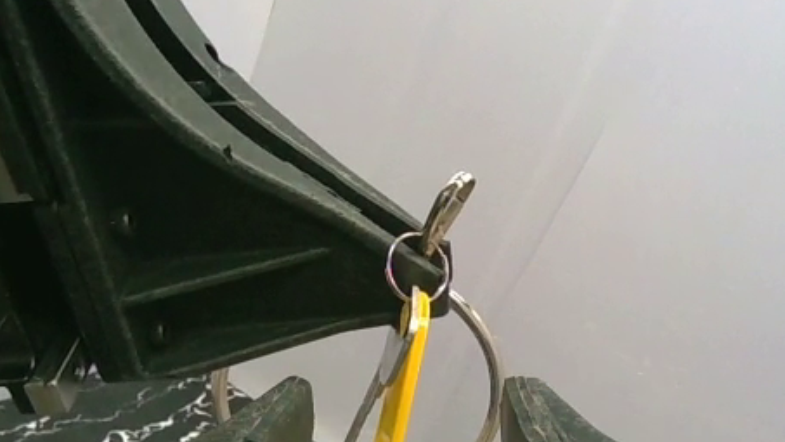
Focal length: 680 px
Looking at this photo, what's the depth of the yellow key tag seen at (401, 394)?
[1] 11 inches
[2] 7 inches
[2] 7 inches
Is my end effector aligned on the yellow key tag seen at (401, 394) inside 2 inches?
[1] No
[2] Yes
[2] Yes
